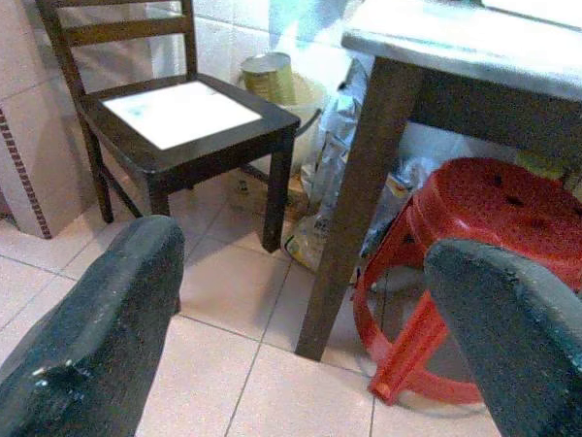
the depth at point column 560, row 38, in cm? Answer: Roughly 53.5 cm
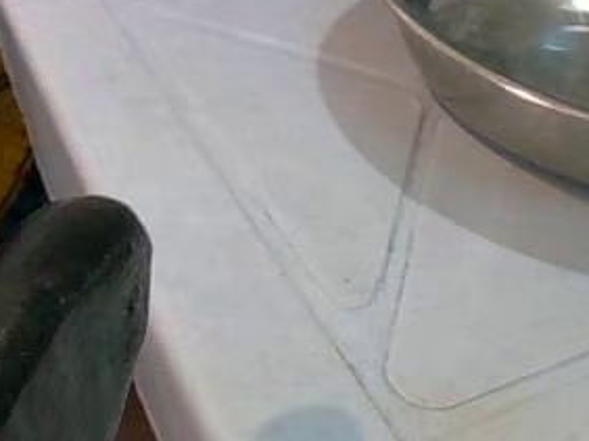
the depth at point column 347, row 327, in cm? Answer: Roughly 16.6 cm
